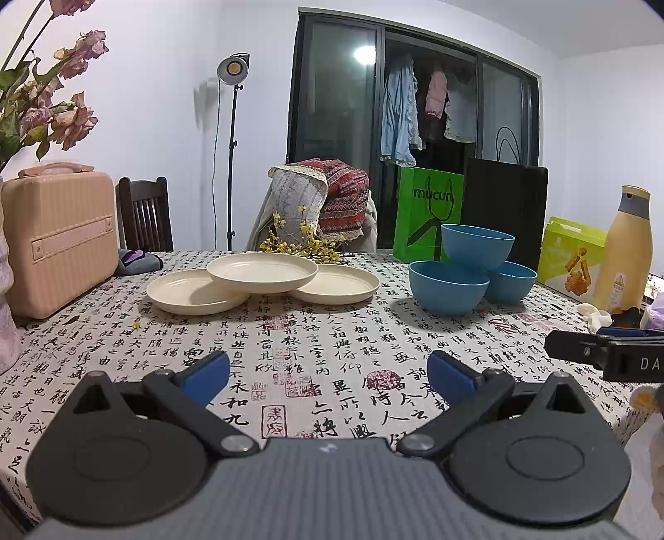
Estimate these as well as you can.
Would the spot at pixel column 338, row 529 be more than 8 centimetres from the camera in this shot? no
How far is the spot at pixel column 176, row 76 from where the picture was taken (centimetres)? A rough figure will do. 120 centimetres from the camera.
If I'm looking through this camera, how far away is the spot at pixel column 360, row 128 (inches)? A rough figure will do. Its depth is about 88 inches.
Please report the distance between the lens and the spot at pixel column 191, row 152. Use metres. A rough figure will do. Roughly 1.70 metres from the viewpoint.
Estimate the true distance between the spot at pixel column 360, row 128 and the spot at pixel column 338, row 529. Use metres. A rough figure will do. My estimate is 2.51 metres.
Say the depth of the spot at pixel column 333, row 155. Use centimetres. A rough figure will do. I'd say 228 centimetres.
